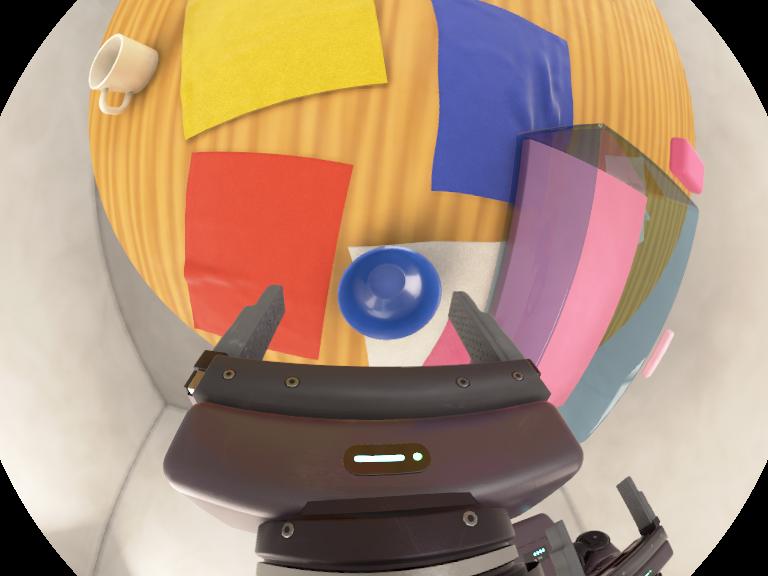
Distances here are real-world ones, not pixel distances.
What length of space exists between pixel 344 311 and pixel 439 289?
0.357 feet

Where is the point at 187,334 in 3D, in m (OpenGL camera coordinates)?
(-1.152, -0.273, -1.158)

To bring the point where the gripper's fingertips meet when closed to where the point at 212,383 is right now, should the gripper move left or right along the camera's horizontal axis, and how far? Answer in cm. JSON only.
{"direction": "left", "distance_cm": 4.0}

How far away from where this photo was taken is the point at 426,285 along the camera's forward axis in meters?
0.304

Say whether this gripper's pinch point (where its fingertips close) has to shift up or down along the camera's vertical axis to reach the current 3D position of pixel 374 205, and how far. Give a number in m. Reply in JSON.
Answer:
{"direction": "up", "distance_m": 0.104}

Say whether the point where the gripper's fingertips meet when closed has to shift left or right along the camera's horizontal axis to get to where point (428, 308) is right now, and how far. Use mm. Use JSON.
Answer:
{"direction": "right", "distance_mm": 63}

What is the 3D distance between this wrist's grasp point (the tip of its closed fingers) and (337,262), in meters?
0.158

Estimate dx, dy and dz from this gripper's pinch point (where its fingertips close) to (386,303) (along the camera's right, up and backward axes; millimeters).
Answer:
(13, -11, -163)

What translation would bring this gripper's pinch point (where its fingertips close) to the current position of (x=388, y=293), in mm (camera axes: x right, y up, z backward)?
(16, 2, -160)

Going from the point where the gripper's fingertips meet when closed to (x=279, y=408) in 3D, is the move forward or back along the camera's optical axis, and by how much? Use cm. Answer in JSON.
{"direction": "back", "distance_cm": 10.7}

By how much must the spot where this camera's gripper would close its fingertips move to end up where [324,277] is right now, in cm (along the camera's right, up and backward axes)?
(-6.5, 2.2, -15.1)

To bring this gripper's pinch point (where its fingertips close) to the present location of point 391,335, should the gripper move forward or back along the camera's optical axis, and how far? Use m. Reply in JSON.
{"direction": "forward", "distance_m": 0.140}

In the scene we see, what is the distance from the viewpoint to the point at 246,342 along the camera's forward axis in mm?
98

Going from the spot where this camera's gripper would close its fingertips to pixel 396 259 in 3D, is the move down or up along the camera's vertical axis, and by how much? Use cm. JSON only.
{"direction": "up", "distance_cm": 4.3}

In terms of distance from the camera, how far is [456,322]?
155mm

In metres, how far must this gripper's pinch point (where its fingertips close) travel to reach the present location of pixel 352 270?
0.129

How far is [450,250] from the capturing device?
0.313 meters

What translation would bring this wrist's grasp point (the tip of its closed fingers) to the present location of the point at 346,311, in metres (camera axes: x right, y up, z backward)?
(-0.033, -0.018, -0.122)

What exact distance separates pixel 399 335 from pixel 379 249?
0.362ft

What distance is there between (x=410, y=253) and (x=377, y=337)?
0.107 m
